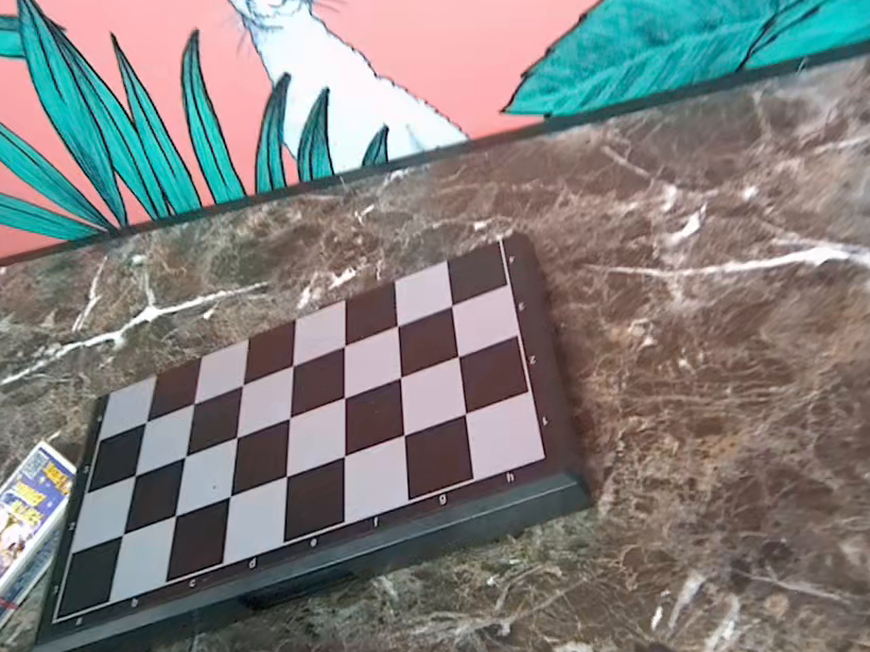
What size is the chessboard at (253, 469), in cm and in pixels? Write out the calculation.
Physical size ≈ 27.8 cm
Edges: (60, 534), (558, 368)
Size in the image = √((558 - 60)² + (534 - 368)²) = 525 px
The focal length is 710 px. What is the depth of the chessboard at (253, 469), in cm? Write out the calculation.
Depth = focal length × physical size / size in the image = 710 × 27.8 / 525 = 37.6 cm
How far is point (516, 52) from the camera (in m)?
0.49
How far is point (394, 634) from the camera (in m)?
0.32
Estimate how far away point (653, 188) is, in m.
0.42
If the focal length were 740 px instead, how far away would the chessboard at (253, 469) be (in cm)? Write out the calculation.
Depth = focal length × physical size / size in the image = 740 × 27.8 / 525 = 39.2 cm
